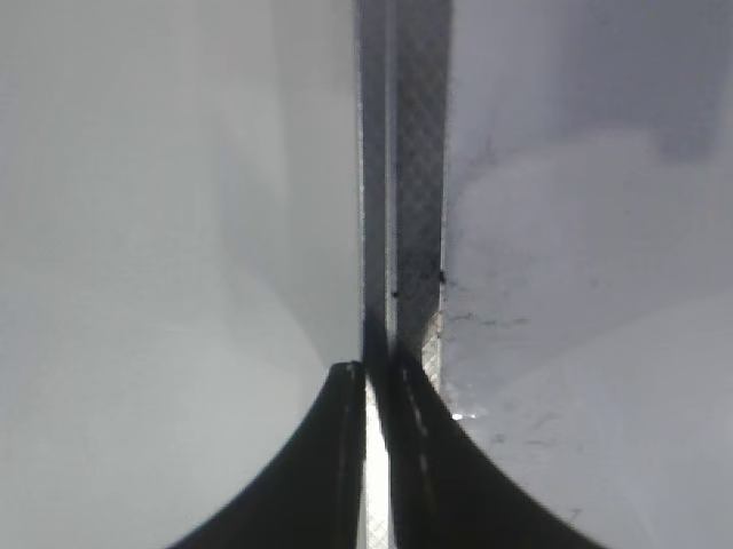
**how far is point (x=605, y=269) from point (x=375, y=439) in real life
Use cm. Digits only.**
6.1

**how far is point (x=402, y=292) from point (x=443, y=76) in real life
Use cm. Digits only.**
4.3

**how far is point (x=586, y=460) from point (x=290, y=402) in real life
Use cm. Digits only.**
7.4

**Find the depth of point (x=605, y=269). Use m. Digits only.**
0.121

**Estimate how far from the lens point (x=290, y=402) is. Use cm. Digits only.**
13.7

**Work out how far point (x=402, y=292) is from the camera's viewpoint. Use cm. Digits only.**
11.5

